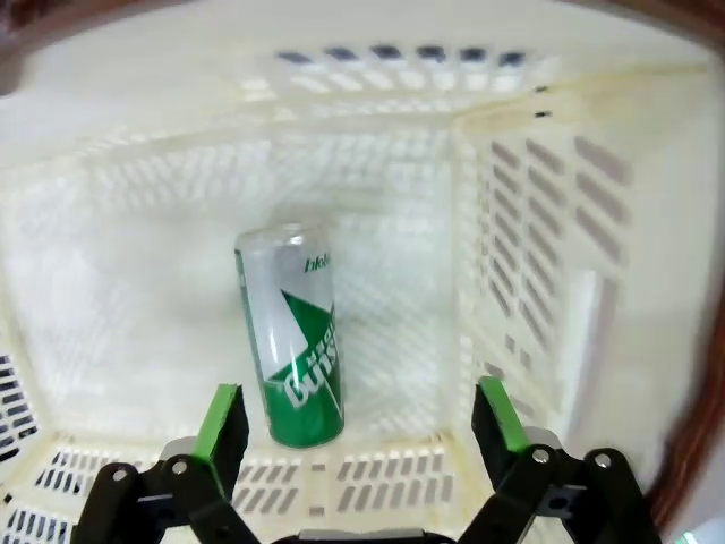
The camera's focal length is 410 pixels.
### Depth check: which is nearer the camera, the spot at pixel (204,349) or the spot at pixel (495,83)?
It's the spot at pixel (495,83).

### Please give distance of the spot at pixel (204,349) from the spot at pixel (467,332).
Roughly 7.0 inches.

### Between the spot at pixel (444,150) and the spot at pixel (404,422), what's the distance?
~7.7 inches

### the depth at the spot at pixel (595,50)?
Somewhere near 2.7 inches.

### Please determine how far apart the spot at pixel (595,50) and the spot at pixel (9,326) are.
~15.5 inches

